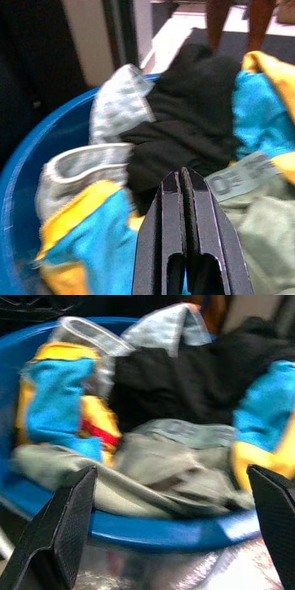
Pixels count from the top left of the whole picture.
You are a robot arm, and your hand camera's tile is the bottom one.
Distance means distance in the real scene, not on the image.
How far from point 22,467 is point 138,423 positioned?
0.153 meters

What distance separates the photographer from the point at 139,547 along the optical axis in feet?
0.366

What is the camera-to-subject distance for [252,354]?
243mm

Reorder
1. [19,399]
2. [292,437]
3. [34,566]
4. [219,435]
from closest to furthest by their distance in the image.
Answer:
[34,566]
[292,437]
[219,435]
[19,399]

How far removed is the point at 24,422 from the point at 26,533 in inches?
7.27

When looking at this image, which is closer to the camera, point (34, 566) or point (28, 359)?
point (34, 566)

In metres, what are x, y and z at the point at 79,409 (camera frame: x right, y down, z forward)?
(-0.065, -0.032, 0.235)

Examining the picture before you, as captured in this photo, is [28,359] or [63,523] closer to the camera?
[63,523]

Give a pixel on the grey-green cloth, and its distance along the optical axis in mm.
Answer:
[163,470], 145 mm

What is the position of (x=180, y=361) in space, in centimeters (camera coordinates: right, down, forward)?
(3.5, -8.6, 26.3)

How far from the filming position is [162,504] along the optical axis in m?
0.124

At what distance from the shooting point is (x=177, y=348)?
283mm

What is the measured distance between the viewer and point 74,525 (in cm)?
8.0

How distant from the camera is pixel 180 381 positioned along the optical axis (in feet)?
0.806

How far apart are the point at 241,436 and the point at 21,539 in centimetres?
19.2

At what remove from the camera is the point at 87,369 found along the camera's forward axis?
23.0 cm

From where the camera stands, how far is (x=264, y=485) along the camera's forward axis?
0.321 feet

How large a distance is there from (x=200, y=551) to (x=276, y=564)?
1.55 inches
